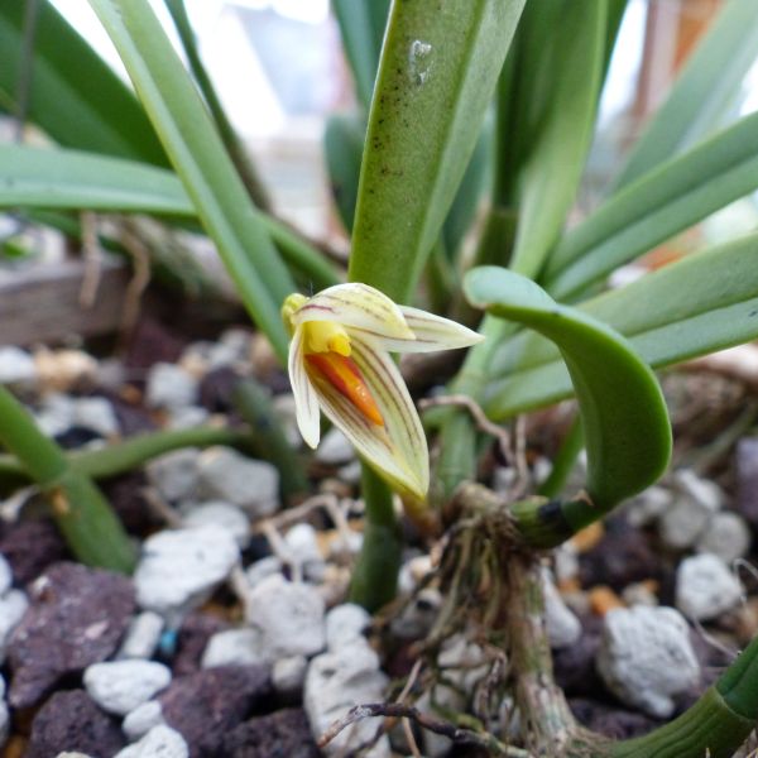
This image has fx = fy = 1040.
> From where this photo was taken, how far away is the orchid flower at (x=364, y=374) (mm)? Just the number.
128
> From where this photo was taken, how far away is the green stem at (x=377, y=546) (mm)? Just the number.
160
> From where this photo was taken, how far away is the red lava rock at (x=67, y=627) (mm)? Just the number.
156
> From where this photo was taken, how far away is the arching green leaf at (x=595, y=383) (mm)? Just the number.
113
